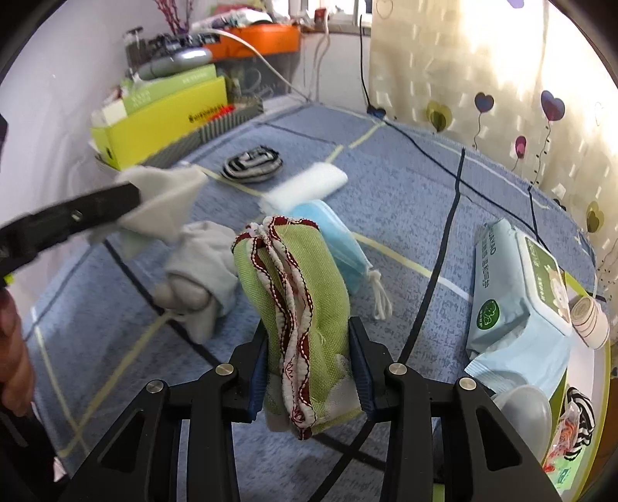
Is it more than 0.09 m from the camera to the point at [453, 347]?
Yep
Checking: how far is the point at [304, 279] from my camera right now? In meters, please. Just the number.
0.109
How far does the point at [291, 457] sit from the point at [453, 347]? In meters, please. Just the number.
0.142
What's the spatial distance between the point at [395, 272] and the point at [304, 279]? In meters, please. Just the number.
0.113
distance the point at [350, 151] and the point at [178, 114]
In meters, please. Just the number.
0.324
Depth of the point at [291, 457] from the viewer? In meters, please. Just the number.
0.110
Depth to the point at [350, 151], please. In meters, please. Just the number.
0.308
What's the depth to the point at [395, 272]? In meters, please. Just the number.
0.193
